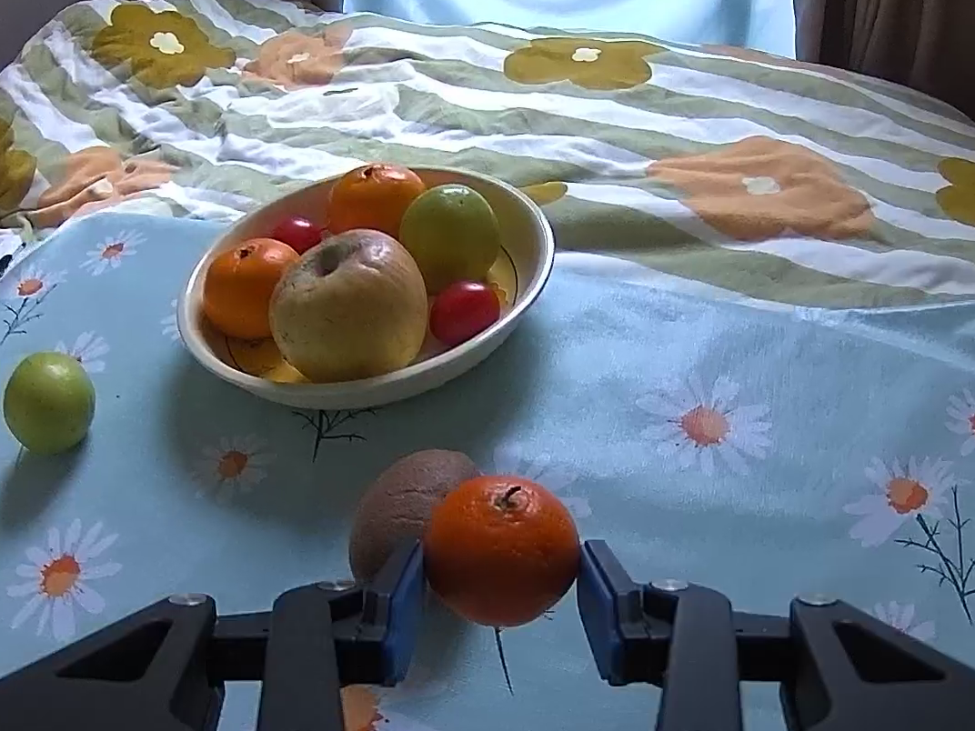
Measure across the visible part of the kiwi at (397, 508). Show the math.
Actual size ≈ 5.7 cm
Edge pixels: (349, 563), (450, 451)
Apparent size = sqrt((450 - 349)^2 + (563 - 451)^2) = 151 px
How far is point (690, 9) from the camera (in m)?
1.337
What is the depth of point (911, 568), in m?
0.231
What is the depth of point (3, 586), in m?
0.250
